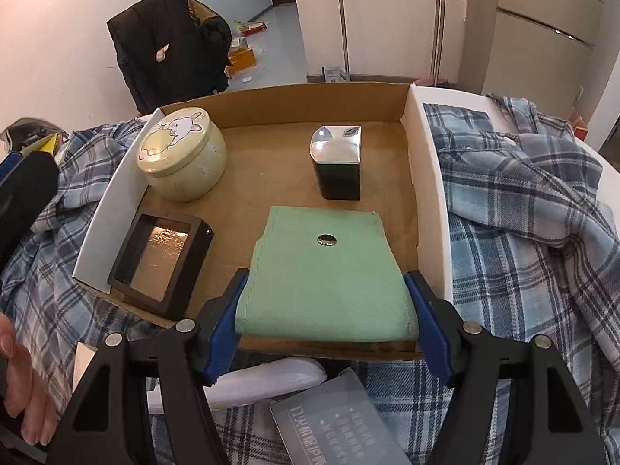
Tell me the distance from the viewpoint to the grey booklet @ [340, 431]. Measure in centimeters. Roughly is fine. That's 8 cm.
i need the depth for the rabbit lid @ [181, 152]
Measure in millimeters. 164 mm.
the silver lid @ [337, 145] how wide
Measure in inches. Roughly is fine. Looks like 1 in.
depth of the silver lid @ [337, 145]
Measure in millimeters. About 154 mm from the camera.
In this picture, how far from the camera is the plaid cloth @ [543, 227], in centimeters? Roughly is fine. Depth: 13 cm.
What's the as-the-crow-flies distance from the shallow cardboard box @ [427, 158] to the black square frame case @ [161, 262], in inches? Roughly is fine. That's roughly 7 in.
